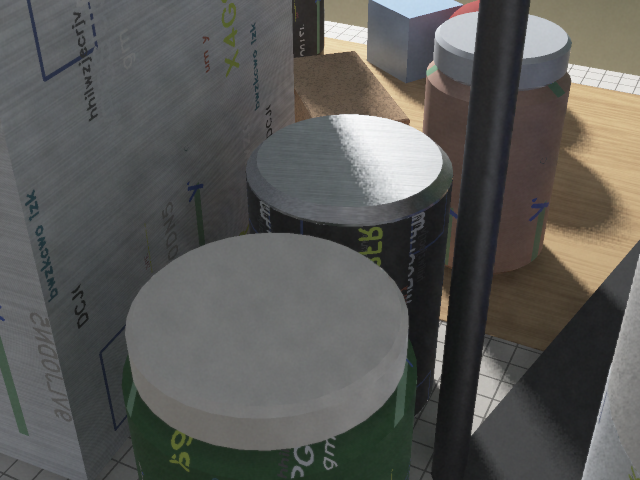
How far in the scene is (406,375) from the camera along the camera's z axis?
0.24m

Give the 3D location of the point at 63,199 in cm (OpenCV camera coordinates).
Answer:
(-8.0, -1.3, 27.1)

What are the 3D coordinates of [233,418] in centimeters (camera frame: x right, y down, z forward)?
(-2.0, 4.2, 20.4)

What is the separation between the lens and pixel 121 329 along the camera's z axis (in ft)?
1.05

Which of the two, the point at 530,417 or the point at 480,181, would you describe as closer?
the point at 480,181

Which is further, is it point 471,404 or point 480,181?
point 471,404

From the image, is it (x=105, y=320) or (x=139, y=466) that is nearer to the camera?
(x=139, y=466)

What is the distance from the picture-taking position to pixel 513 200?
1.311 feet

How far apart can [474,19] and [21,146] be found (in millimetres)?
231

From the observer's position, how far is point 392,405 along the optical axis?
227mm

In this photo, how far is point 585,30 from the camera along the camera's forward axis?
298.6 centimetres

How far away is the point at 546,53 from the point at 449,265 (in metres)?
0.11

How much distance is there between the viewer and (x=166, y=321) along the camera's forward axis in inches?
9.03

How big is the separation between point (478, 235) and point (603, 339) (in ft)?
0.49

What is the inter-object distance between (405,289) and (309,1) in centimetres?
34.1

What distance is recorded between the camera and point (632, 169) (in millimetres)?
515

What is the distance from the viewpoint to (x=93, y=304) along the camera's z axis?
0.30 meters

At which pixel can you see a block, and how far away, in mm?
(405,34), 596 mm
